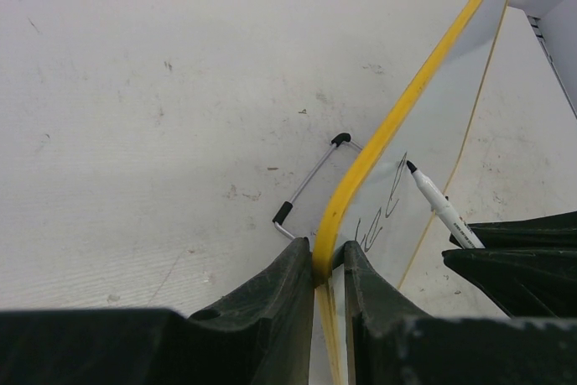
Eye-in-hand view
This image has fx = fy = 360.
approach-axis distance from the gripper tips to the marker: 4.5 centimetres
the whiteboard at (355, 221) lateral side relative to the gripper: Right
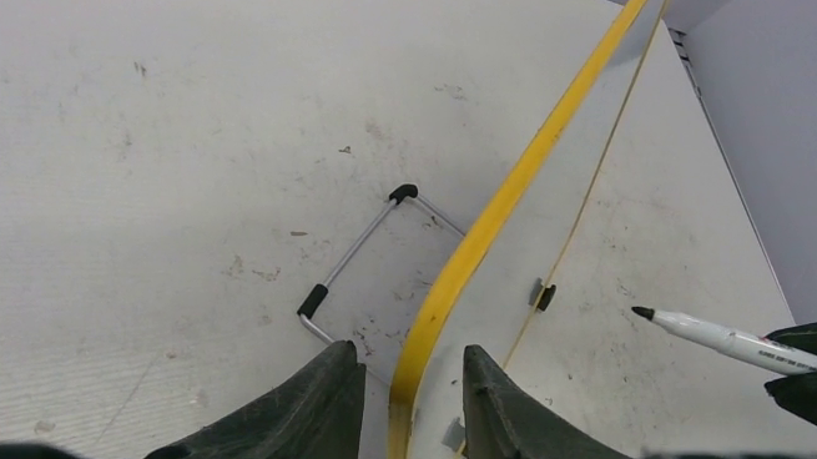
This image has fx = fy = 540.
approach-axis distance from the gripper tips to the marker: 2.0 centimetres
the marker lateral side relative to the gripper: Right
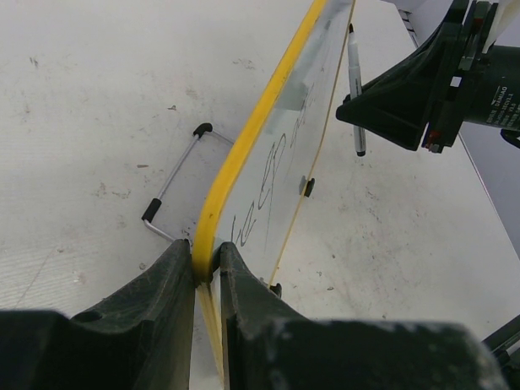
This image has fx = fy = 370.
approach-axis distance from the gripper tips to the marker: 21.9 centimetres
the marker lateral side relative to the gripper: Right
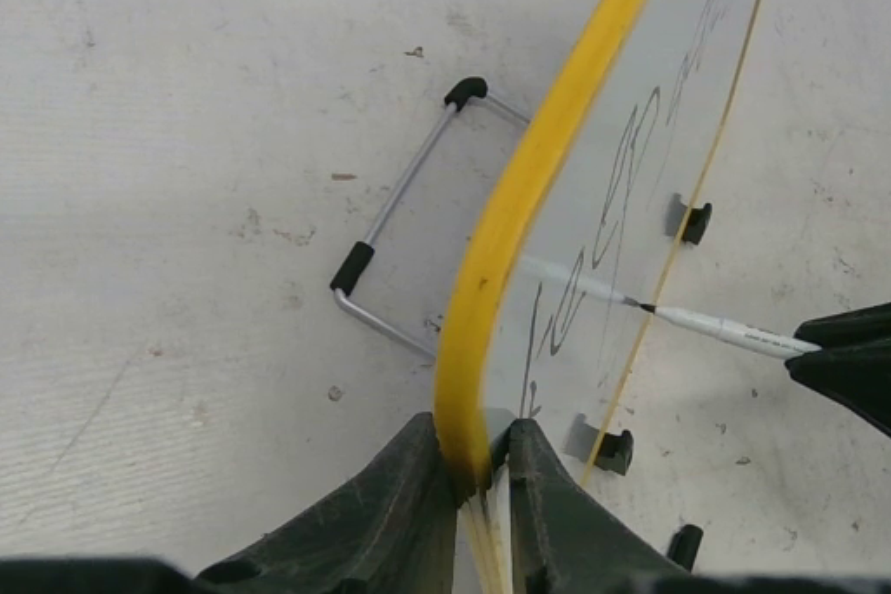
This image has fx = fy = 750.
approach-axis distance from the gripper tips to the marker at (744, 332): 13.5 centimetres
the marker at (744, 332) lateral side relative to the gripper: Right
